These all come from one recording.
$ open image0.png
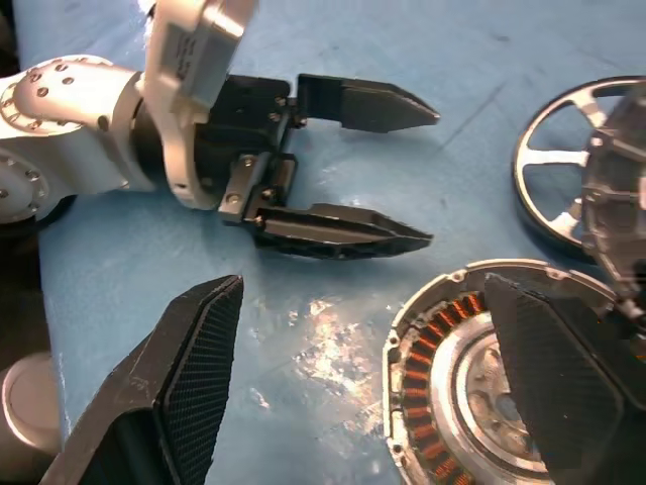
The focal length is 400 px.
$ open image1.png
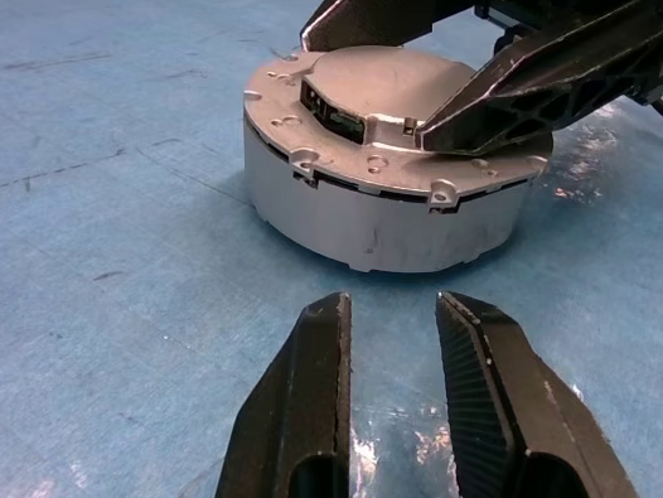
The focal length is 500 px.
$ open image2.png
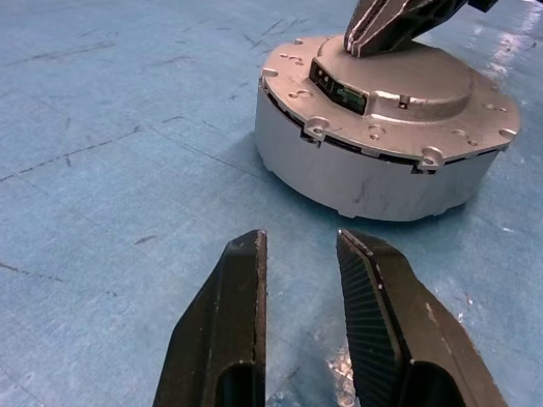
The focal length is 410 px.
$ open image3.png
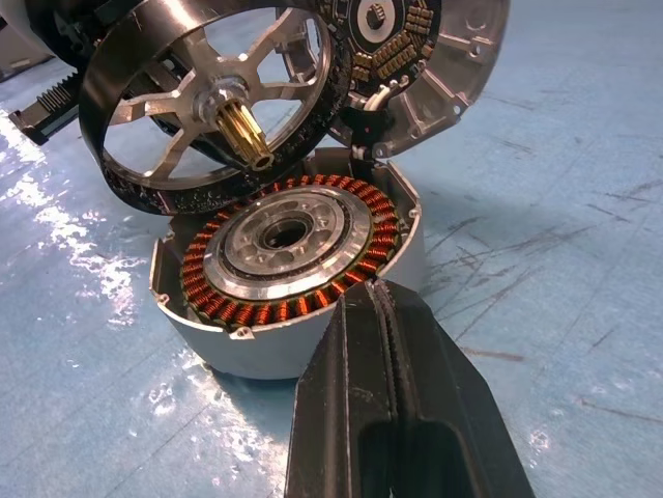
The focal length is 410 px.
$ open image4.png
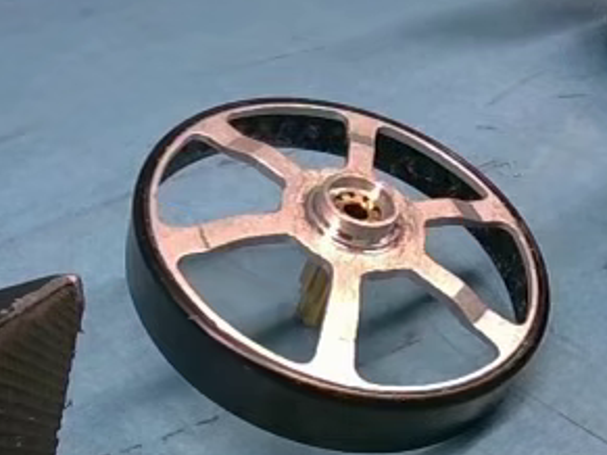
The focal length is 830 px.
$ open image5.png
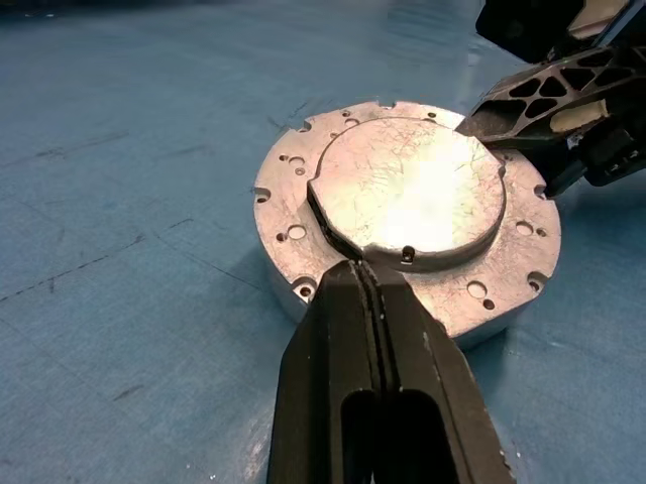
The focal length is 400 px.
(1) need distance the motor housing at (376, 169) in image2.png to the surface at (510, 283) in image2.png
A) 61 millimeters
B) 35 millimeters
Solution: A
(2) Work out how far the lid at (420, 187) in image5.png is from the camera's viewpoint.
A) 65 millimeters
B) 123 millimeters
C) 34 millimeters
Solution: B
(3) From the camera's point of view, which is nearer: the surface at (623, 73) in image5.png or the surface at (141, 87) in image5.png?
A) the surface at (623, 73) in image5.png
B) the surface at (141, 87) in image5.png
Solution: A
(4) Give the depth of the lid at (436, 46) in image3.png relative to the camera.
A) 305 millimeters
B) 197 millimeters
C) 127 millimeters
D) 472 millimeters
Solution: C
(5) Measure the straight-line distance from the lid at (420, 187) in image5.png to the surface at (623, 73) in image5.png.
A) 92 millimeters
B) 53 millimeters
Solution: A
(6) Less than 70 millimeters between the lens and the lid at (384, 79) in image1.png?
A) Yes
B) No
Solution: B
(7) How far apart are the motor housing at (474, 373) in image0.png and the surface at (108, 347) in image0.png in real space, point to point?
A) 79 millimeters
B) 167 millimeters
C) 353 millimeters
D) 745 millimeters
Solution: B
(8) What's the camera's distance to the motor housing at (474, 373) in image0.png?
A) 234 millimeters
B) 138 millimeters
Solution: B
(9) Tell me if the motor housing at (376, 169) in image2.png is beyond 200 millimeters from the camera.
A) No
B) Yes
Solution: A
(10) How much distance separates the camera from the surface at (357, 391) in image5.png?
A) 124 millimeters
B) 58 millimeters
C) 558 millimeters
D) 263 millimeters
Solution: B
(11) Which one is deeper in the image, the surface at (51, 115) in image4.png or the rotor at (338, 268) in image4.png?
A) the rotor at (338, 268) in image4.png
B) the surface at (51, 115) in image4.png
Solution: B
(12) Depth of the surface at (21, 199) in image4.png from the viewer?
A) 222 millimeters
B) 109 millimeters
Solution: A
